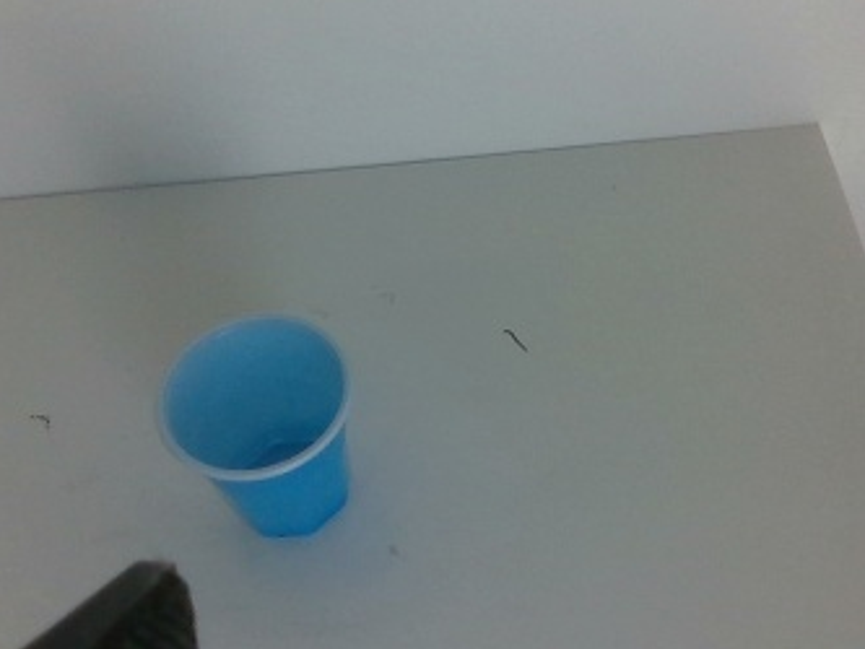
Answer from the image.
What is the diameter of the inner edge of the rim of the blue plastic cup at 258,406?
0.06 m
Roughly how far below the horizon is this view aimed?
54 deg
